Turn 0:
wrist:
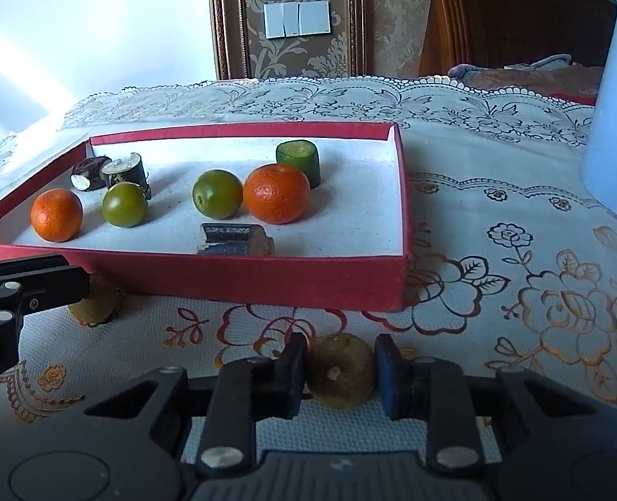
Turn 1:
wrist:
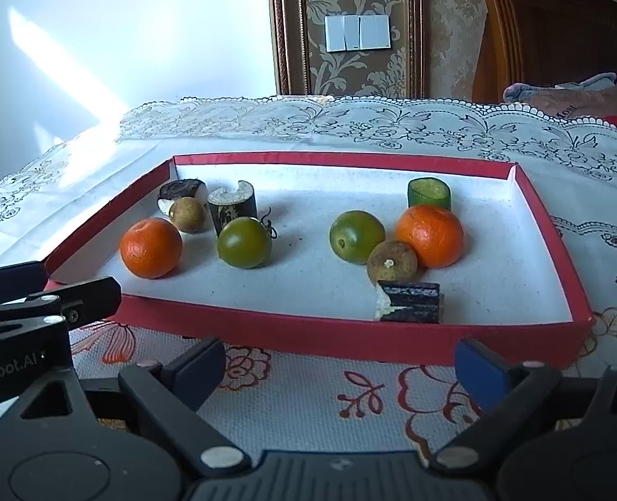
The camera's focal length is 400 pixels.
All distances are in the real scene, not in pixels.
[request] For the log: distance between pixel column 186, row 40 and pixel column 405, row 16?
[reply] 54.6 cm.
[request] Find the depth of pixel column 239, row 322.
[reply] 18.4 cm.
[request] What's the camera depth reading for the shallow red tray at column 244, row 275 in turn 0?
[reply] 18.7 cm.
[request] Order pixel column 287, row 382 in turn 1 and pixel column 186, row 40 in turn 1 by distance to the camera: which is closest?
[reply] Pixel column 287, row 382 in turn 1.
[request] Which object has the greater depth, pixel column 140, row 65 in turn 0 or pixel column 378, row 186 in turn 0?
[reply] Pixel column 140, row 65 in turn 0.
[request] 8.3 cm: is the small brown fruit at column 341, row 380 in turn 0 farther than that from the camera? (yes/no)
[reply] Yes.
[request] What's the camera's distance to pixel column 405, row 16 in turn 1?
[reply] 88.3 cm.
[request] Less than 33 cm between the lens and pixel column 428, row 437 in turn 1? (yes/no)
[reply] Yes.
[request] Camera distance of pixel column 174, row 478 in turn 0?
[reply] 5.1 cm.
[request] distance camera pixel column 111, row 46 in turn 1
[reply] 74.5 cm.
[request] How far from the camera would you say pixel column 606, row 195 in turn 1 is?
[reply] 30.4 cm.
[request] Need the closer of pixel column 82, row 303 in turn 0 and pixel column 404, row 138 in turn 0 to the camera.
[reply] Pixel column 82, row 303 in turn 0.
